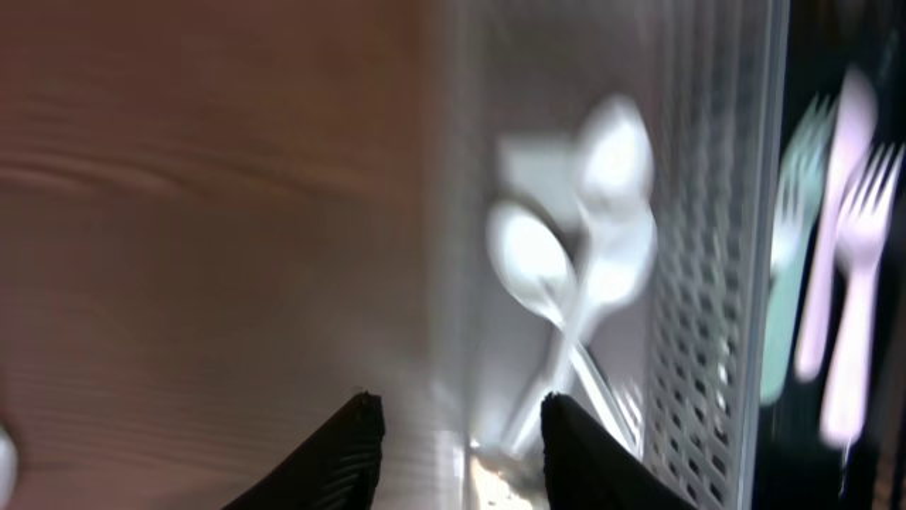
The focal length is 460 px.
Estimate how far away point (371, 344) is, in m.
0.28
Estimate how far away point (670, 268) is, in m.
0.25
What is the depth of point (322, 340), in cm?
28.4
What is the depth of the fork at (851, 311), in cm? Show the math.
Actual size ≈ 17.0 cm
Opposite edges: (832, 445), (875, 151)
Apparent size = √((875 − 832)² + (445 − 151)²) = 297 px
Distance = focal length × actual size ÷ apparent size = 460 × 17.0 ÷ 297 = 26.3 cm
